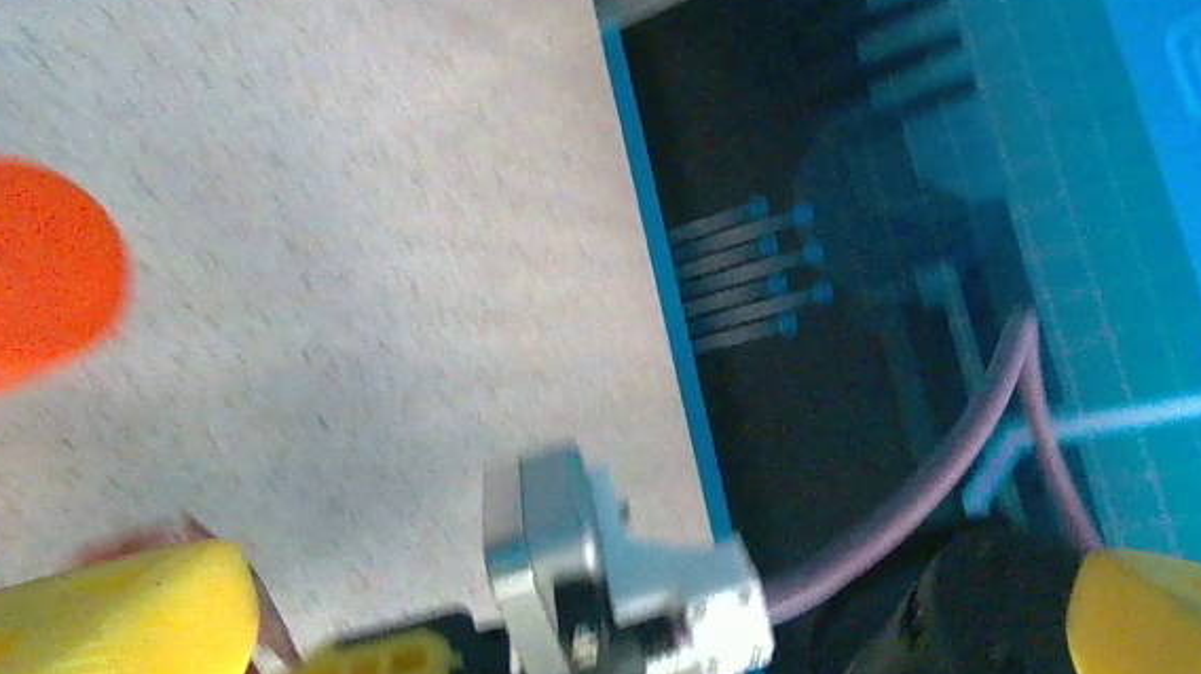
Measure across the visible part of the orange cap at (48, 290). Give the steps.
Real size ≈ 4.9 cm
Endpoints: (48, 170), (48, 370)
Size in pixels = 370 - 170 = 200 px
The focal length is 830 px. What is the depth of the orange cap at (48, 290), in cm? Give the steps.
Depth = focal length × real size / size in pixels = 830 × 4.9 / 200 = 20.3 cm
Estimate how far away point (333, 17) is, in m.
0.460
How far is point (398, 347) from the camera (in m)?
0.437
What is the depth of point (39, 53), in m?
0.311
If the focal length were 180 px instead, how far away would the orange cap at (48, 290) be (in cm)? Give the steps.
Depth = focal length × real size / size in pixels = 180 × 4.9 / 200 = 4.4 cm
